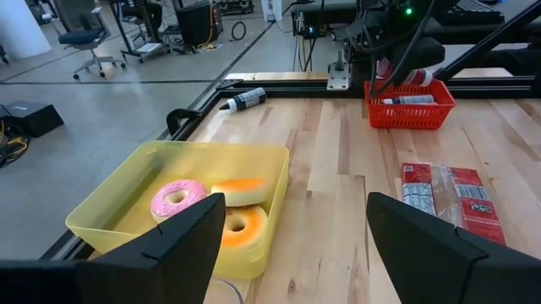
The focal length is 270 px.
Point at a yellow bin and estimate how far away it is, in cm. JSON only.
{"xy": [110, 219], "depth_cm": 39.2}
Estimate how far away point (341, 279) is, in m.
0.308
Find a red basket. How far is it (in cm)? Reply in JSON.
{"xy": [412, 116], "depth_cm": 50.5}
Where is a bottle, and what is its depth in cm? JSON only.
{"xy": [250, 98], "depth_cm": 66.4}
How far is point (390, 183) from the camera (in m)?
0.418
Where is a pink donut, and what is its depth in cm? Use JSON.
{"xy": [183, 192], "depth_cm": 41.0}
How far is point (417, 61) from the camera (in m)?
0.399
